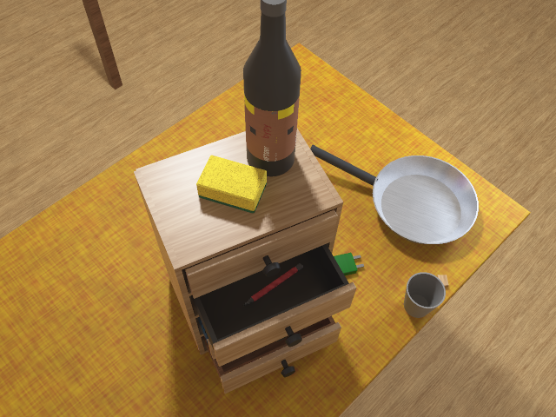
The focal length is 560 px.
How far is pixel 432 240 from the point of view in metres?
1.26

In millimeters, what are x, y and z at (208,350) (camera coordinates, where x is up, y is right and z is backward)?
(-281, -138, -1115)

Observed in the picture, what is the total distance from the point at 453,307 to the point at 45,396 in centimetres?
154.4

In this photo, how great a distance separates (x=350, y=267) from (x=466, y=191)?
340 mm

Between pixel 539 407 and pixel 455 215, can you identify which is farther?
pixel 539 407

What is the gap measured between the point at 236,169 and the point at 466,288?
1610 millimetres

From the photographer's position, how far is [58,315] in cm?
115.4

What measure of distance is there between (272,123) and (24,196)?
1.91 meters

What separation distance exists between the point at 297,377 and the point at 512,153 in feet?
6.12

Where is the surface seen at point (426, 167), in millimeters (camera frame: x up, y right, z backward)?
(99, 357, -1345)

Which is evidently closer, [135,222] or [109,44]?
[135,222]

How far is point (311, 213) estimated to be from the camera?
2.759 ft

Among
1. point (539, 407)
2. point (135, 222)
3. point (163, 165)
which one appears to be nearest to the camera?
point (163, 165)

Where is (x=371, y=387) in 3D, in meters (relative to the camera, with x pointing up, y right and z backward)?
(-0.629, 0.329, -1.978)

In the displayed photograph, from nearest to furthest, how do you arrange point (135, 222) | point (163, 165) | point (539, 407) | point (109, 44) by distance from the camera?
1. point (163, 165)
2. point (135, 222)
3. point (539, 407)
4. point (109, 44)

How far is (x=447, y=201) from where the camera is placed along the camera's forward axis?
1.32m

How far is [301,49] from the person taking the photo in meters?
1.58

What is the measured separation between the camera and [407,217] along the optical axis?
1.29 metres

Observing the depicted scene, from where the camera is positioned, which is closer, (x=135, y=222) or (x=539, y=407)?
(x=135, y=222)

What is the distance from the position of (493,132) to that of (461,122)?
0.15 meters

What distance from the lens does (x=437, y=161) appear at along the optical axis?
1.33 metres

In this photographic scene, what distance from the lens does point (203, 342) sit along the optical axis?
3.676 feet

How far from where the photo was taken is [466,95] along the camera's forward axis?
272.5 centimetres
